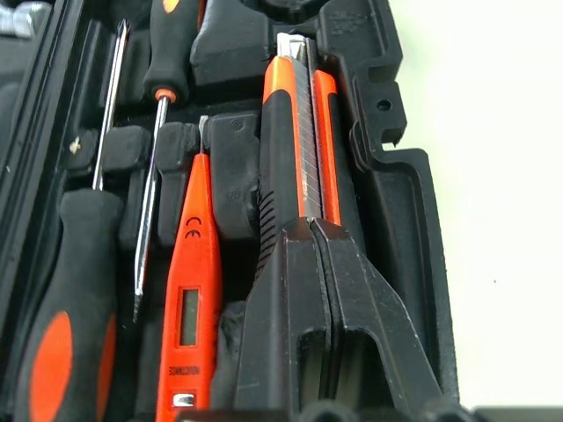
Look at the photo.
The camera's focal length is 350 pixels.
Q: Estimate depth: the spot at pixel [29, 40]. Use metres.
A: Around 0.16 m
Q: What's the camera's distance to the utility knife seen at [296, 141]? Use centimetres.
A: Around 11 cm
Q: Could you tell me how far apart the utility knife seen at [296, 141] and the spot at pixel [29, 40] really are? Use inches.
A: Around 6 in
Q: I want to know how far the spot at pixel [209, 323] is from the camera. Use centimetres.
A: Around 10 cm
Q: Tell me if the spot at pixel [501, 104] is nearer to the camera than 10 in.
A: Yes
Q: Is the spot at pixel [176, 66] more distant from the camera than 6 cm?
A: Yes
